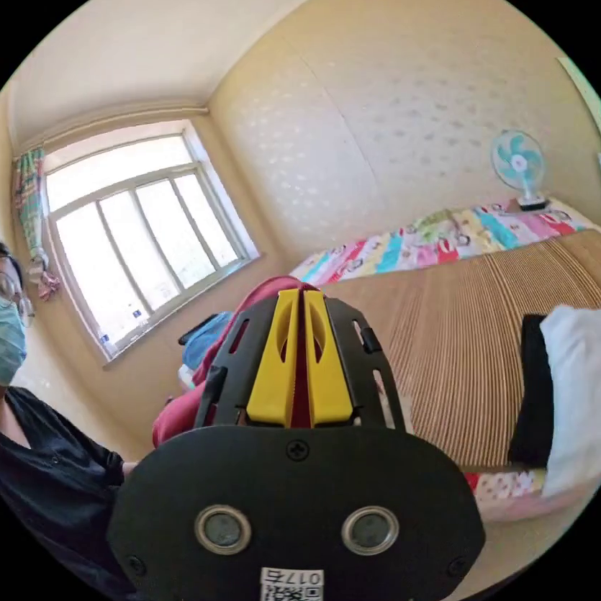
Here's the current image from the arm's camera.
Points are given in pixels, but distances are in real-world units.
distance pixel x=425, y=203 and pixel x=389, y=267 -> Roughly 3.6 feet.
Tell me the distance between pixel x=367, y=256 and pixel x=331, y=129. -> Around 5.2 feet, point to point.
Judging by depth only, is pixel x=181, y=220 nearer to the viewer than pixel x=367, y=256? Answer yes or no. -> No.
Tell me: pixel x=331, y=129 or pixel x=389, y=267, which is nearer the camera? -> Pixel x=389, y=267 sits closer.
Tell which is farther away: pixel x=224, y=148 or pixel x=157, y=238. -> Pixel x=224, y=148.
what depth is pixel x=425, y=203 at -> That's 5.9 feet.
